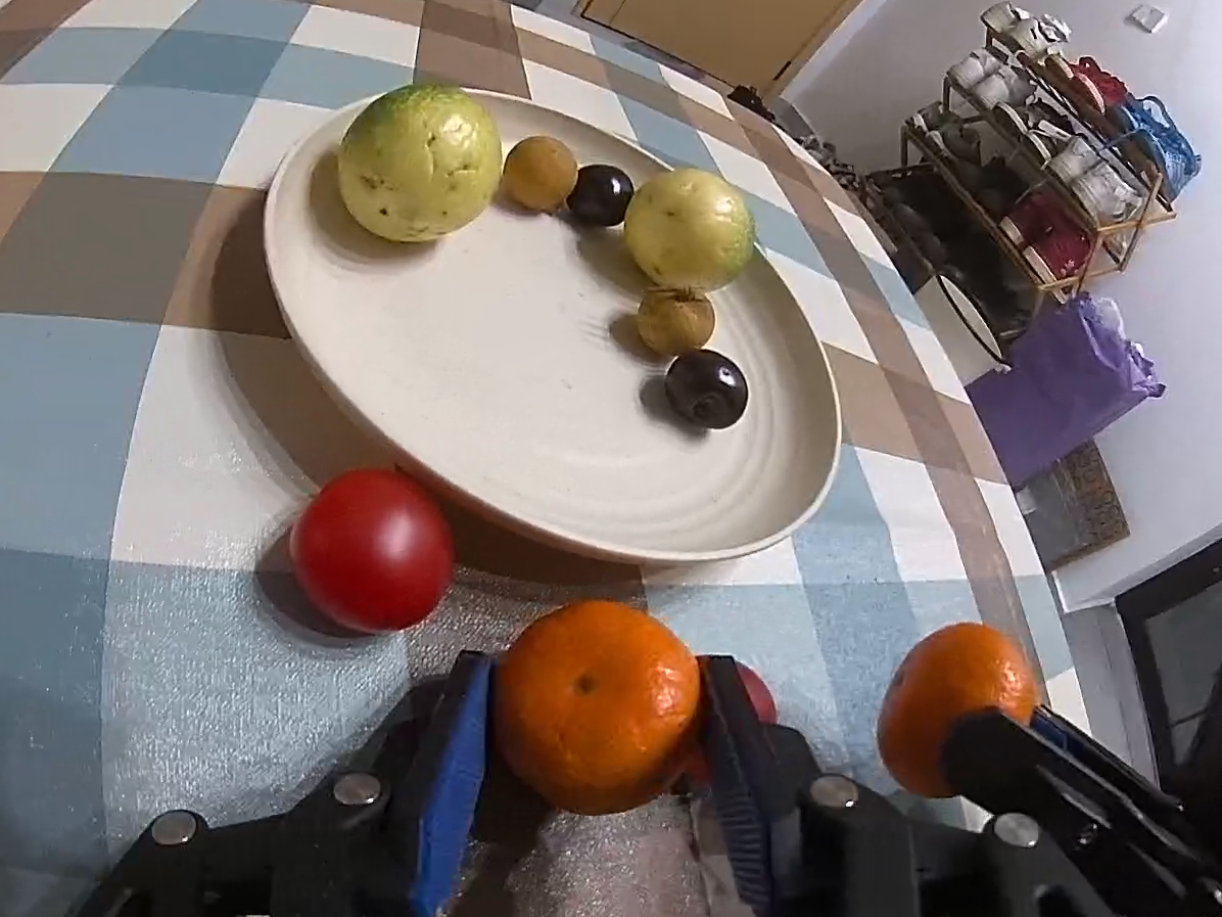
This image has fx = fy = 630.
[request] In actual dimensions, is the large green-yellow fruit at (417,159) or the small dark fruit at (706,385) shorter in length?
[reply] small dark fruit
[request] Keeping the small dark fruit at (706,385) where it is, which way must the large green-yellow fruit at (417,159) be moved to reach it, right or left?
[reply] right
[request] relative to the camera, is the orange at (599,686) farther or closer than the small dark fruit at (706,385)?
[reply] closer
